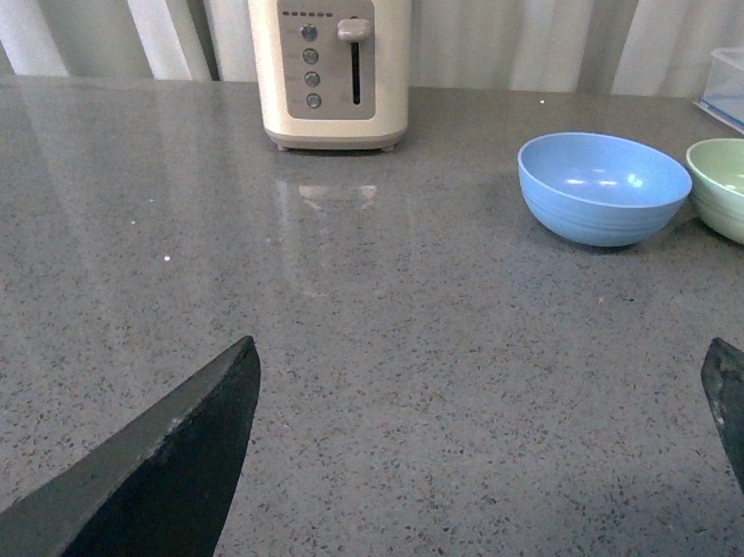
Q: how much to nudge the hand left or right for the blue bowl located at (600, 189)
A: Maybe 14.7 cm to the right.
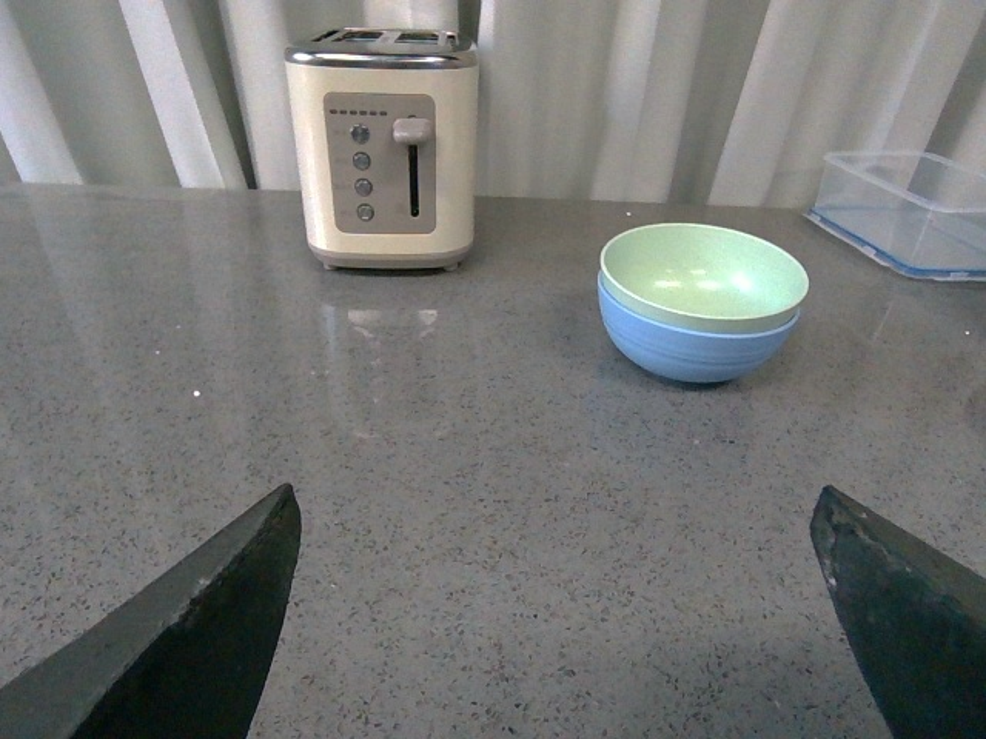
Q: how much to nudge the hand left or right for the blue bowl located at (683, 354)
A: Maybe 11.1 cm to the right.
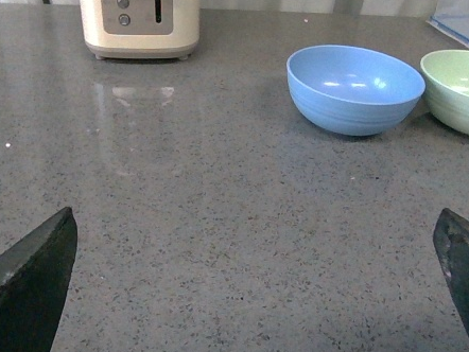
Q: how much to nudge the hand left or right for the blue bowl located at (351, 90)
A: Maybe 14.7 cm to the right.
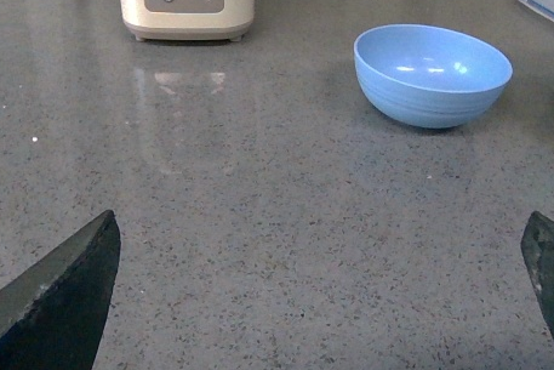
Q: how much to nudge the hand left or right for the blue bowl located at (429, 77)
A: Maybe 14.8 cm to the right.
